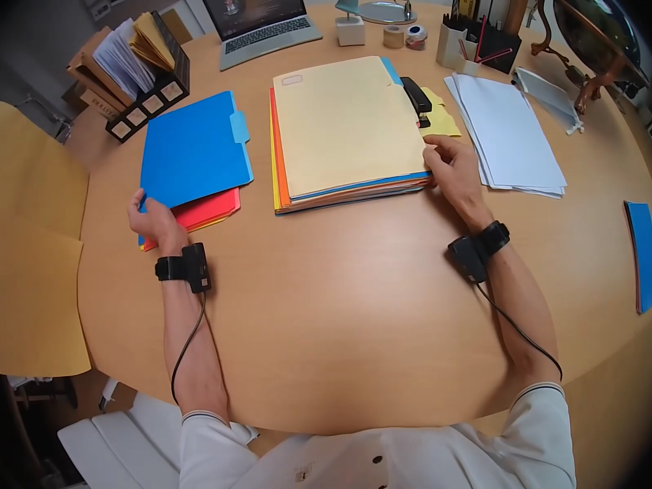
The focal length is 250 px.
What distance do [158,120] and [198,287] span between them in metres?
0.434

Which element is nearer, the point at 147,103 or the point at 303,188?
the point at 303,188

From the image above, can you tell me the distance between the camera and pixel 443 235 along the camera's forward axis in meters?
0.356

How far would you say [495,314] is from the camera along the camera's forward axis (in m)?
0.304

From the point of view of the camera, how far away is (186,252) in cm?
32.8

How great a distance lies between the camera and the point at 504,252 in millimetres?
280

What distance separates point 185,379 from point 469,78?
776 mm

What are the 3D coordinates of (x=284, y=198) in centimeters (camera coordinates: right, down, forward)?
(-6.2, -6.8, 36.8)

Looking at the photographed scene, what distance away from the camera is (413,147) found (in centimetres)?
36.3

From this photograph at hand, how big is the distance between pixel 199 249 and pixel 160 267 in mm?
74

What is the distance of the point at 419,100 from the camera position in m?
0.366

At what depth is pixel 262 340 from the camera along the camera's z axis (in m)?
0.345

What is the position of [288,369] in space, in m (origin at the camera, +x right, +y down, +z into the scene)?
(-0.052, 0.178, 0.326)

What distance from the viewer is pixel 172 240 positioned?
328mm

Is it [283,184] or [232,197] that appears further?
[232,197]

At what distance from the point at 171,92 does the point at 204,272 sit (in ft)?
1.749

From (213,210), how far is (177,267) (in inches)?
4.86

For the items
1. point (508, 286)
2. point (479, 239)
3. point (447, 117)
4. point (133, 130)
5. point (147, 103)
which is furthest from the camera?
point (133, 130)

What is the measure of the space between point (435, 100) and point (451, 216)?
0.835 ft

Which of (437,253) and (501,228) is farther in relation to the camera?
(437,253)

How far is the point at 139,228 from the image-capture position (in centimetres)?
32.5

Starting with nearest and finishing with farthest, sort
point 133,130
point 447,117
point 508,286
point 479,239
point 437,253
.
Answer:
point 508,286 < point 479,239 < point 437,253 < point 447,117 < point 133,130

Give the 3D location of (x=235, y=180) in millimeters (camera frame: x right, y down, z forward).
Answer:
(-158, -112, 411)
